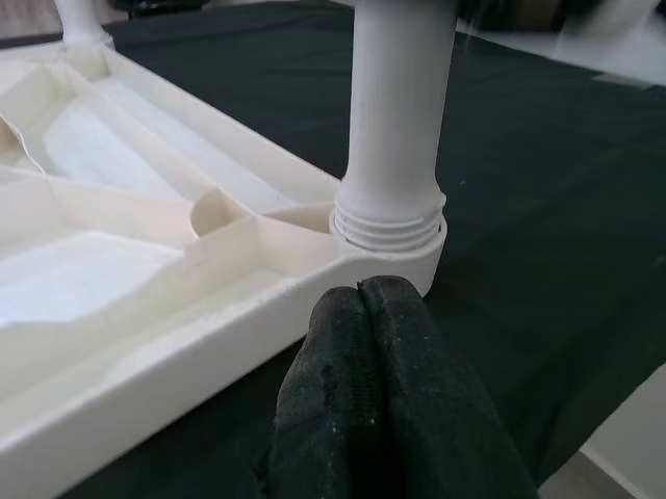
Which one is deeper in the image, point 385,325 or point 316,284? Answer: Point 316,284
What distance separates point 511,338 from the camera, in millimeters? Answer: 175 mm
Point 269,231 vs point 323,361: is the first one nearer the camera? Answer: No
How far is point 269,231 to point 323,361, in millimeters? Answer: 124 mm
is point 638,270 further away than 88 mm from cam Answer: Yes
